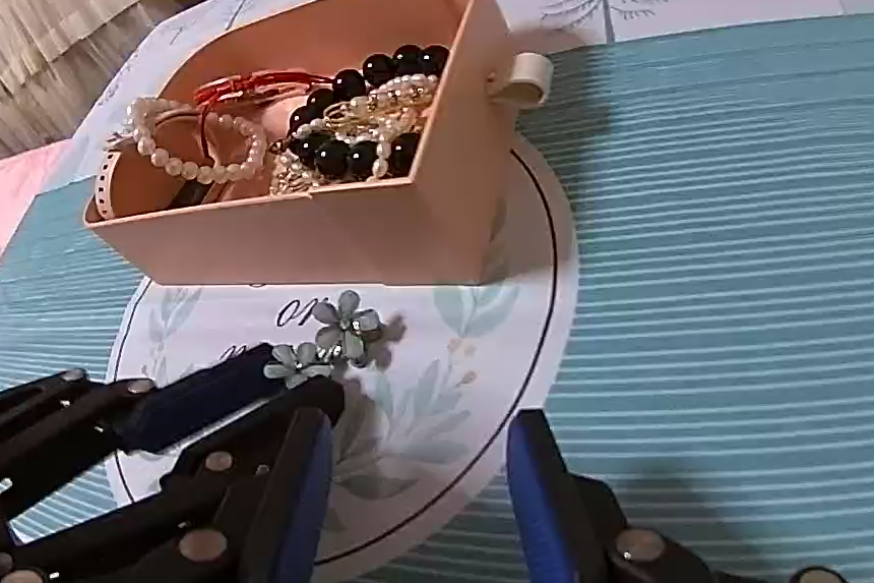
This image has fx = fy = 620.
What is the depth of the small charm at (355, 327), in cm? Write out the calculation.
True size ≈ 2.4 cm
Edge pixels: (314, 344), (380, 318)
Apparent size = √((380 - 314)² + (344 - 318)²) = 71 px
Depth = focal length · true size / apparent size = 620 · 2.4 / 71 = 21.0 cm
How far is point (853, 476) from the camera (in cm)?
11.3
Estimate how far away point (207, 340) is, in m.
0.235
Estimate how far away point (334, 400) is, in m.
0.183
